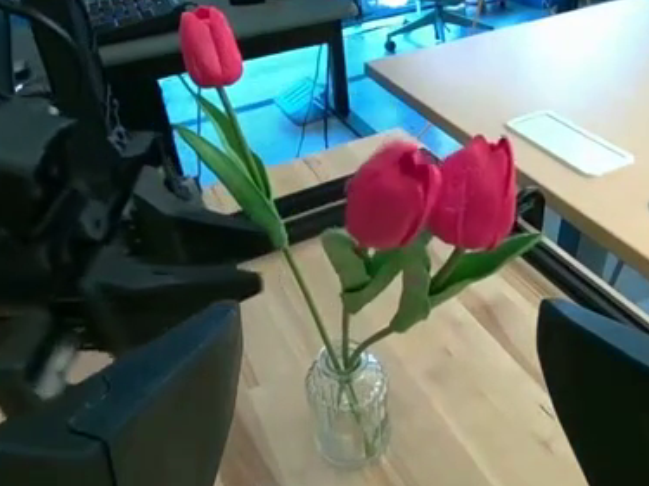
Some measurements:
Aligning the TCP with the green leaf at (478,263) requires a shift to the right.
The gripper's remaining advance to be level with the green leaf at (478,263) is 5 in.
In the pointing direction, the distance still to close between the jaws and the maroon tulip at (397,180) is 4 in.
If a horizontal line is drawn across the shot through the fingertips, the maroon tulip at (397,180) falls above it.
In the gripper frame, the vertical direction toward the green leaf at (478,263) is down.
